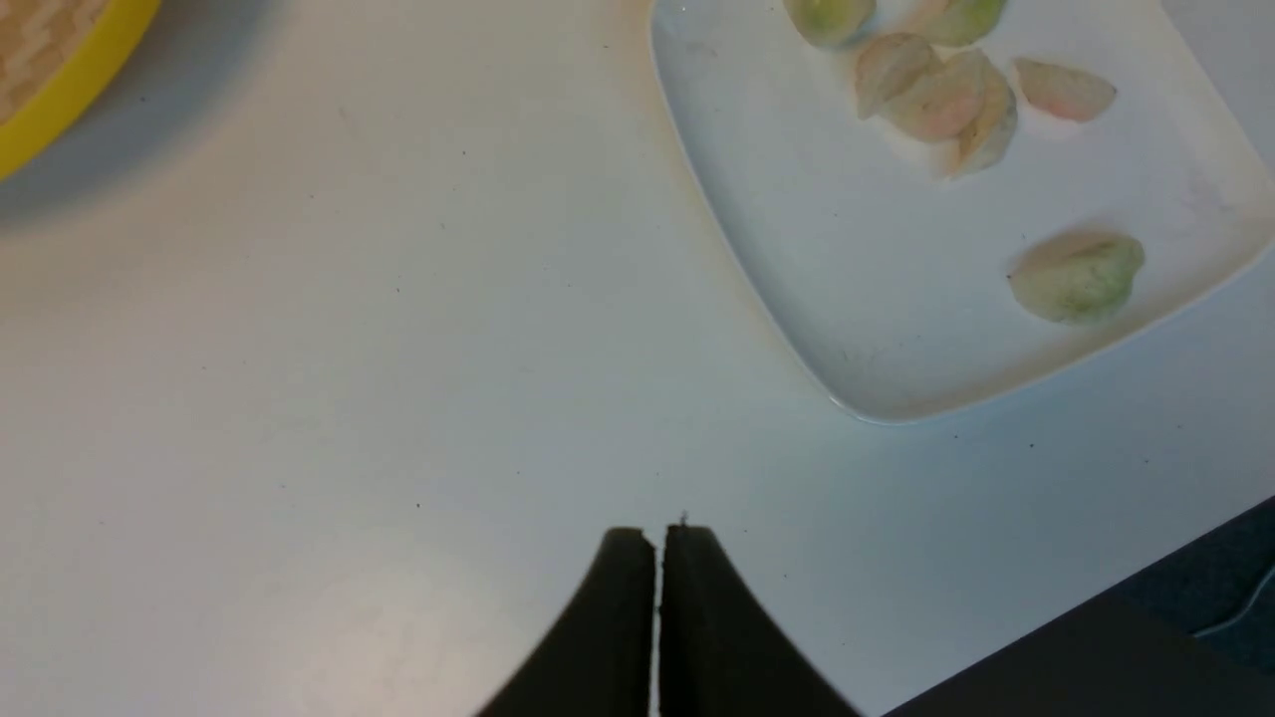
(1) Does hugging the right side of the frame give more or less clearance from the whitish dumpling seen at (1069, 93) than hugging the left side?
(a) less
(b) more
Solution: a
(2) If the glossy white square plate seen at (879, 247) were pushed to the right in the image, would it end up nearer the photo's centre?
(a) no
(b) yes
Solution: a
(3) With the camera held level facing south, which way from centre lies the glossy white square plate seen at (879, 247), west or east?
(a) west
(b) east
Solution: a
(4) If the items were listed from top to bottom as they appear in the image, would the whitish dumpling seen at (1069, 93) come after the pale green dumpling seen at (1073, 290)?
(a) yes
(b) no
Solution: b
